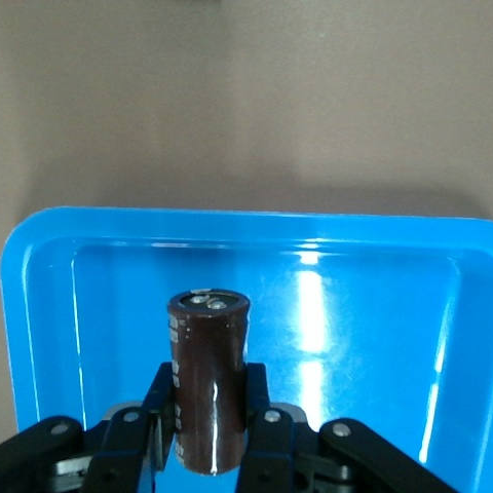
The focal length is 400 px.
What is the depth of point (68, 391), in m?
0.231
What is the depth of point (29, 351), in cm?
20.4
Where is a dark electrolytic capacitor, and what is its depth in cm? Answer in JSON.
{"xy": [206, 317], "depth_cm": 13.1}
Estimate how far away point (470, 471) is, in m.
0.218
